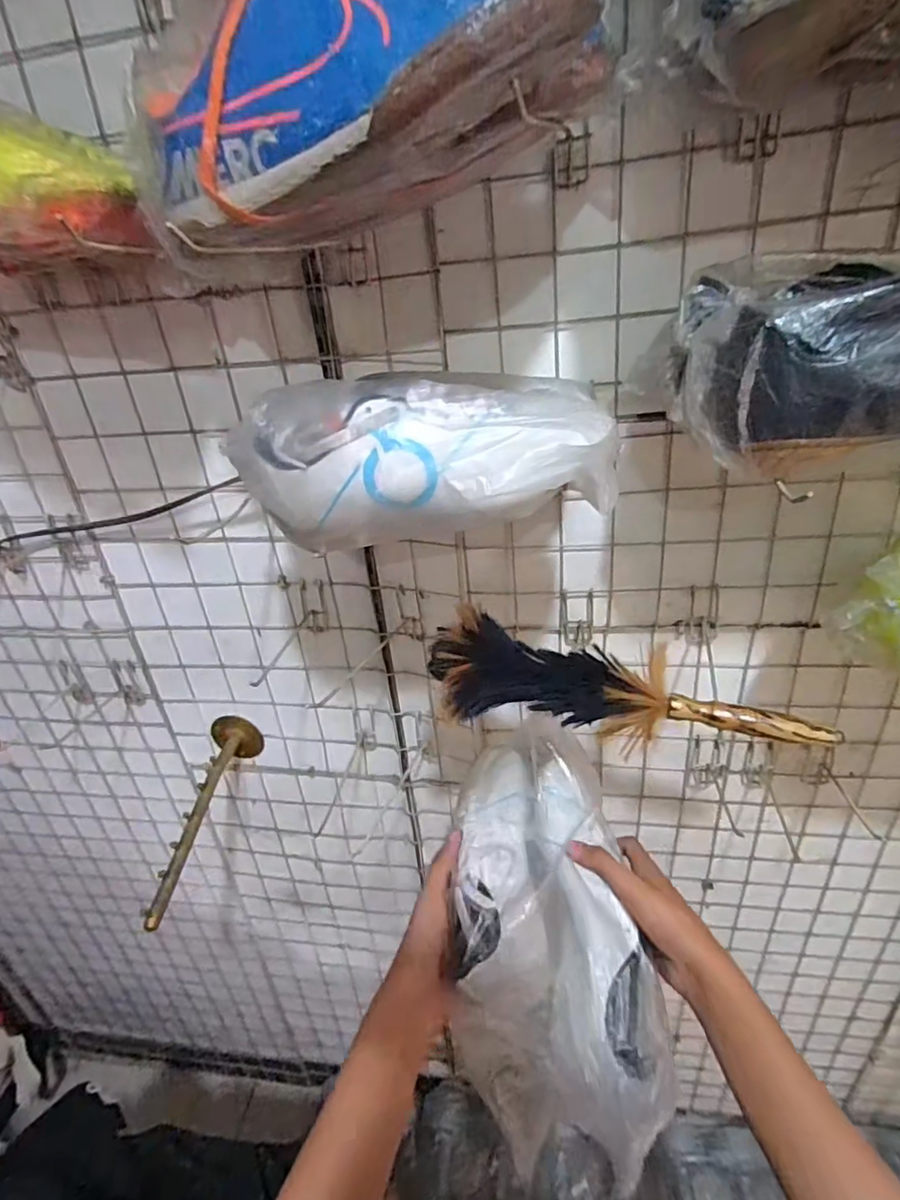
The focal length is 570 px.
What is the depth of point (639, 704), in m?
0.432
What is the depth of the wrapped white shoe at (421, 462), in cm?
40.2
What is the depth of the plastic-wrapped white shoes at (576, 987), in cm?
46.2
